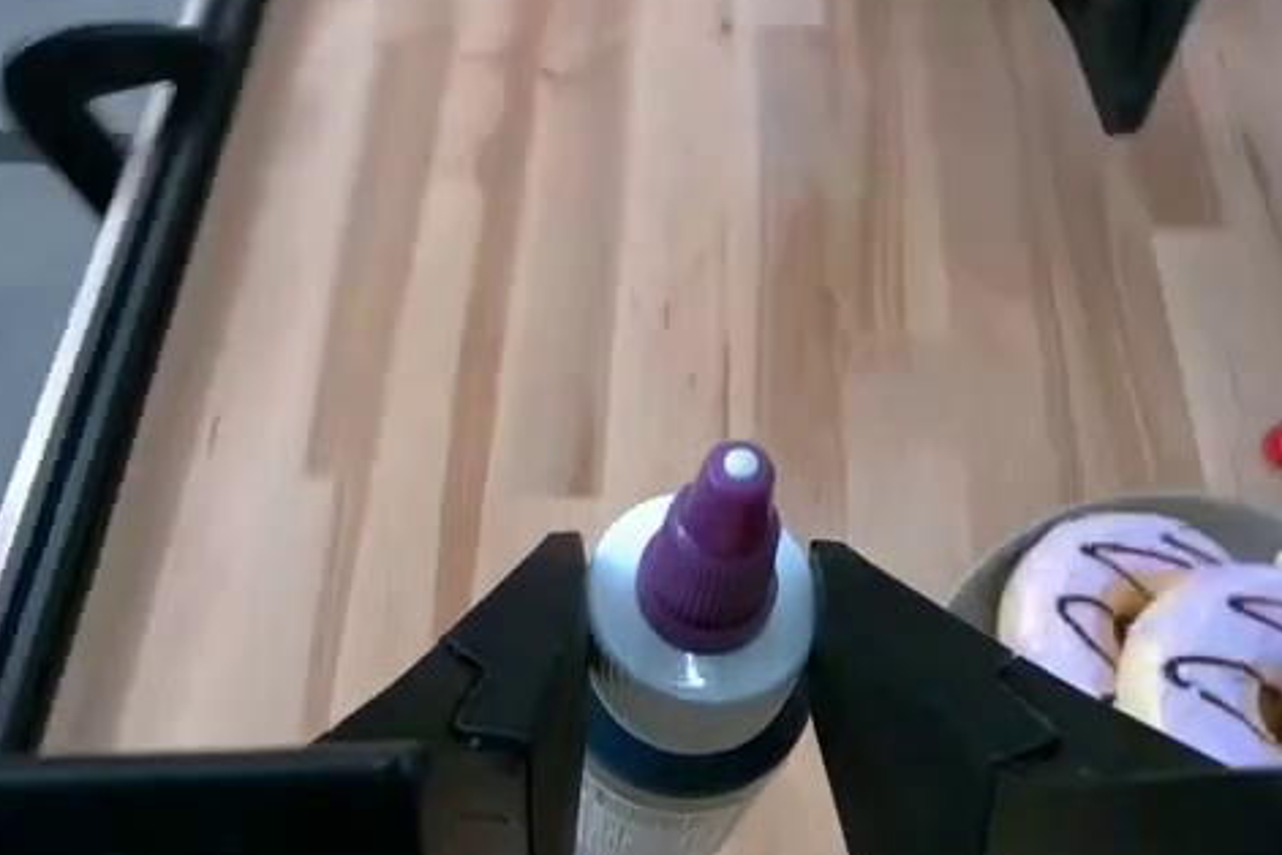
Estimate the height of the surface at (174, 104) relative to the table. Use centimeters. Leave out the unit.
1.7

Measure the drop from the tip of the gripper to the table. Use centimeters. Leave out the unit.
19.9

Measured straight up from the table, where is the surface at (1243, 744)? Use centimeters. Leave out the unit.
6.5

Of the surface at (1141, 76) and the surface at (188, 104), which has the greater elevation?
surface at (1141, 76)

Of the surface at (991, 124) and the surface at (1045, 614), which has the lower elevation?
surface at (991, 124)

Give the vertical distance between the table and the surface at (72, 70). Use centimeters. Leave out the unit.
3.4

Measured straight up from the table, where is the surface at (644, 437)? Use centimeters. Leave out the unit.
0.0

